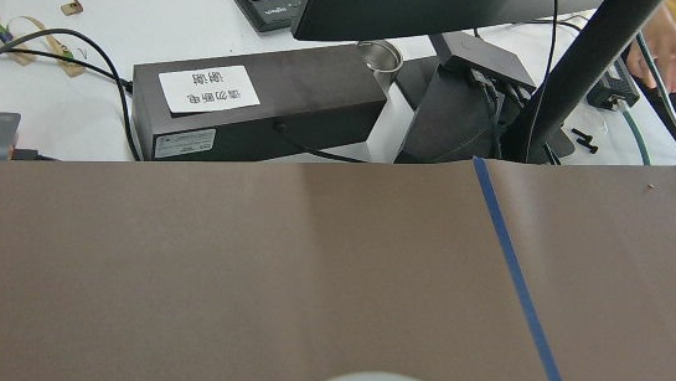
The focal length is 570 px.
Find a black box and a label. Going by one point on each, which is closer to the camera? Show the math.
Black box: at (323, 94), depth: about 54.4 cm
Label: at (192, 142), depth: about 49.1 cm
Compare the depths: 49.1 < 54.4
Closer: label
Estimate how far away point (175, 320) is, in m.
0.341
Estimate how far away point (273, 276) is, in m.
0.375
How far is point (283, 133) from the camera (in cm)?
52.8
